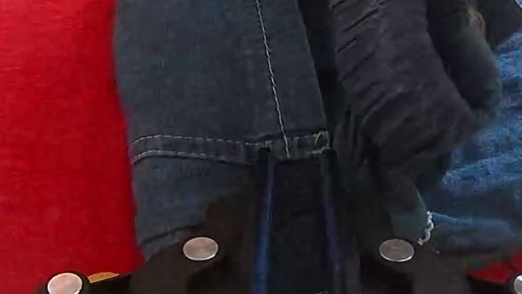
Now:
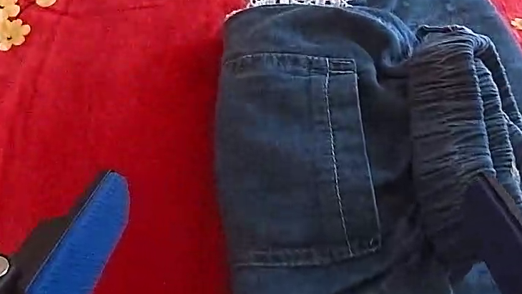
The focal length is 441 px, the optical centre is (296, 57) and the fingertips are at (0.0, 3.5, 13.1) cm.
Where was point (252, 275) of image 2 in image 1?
[153, 167]
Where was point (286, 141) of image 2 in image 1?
[199, 14]
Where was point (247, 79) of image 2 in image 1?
out of view
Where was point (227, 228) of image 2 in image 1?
[126, 117]
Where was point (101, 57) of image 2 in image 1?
out of view
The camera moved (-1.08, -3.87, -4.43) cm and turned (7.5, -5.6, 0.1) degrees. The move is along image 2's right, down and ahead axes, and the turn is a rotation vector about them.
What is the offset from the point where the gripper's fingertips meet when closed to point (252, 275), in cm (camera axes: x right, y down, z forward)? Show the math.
Match in image 1: (153, 167)
Lens distortion: large, but it mostly cancels out here
With the camera's turn undone = (153, 167) rotated by (-7.5, 5.6, -0.1) degrees = (195, 227)
Disparity in x = 195 - 252 = -57 px
Pixels from centre = 195 - 296 = -101 px
Depth = (focal length × move right - pixels from centre × move ahead) / disparity = (441 × (-1.08) - (-101) × (-4.43)) / (-57) = (-476.28 - 447.43) / (-57) = -923.71 / (-57) = 16.2 cm
Right of the camera ≈ -1.8 cm
Down from the camera ≈ 8.8 cm
Offset = (right, down, depth) - fingertips = (-1.8, 8.8, 16.2) - (0.0, 3.5, 13.1) = (-1.8, 5.3, 3.1) cm
Between the fingers? no
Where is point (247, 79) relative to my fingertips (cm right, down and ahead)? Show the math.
Match in image 1: out of view, so can't triangulate
Depth by eye ≈ 20.8 cm
Right of the camera = (x - centre x) × depth / focal length = (247 - 296) × 20.8 / 441 = -2.3 cm
Down from the camera = (y - centre y) × depth / focal length = (79 - 57) × 20.8 / 441 = 1.0 cm
Offset = (right, down, depth) - fingertips = (-2.3, 1.0, 20.8) - (0.0, 3.5, 13.1) = (-2.3, -2.5, 7.7) cm
Between the fingers? no
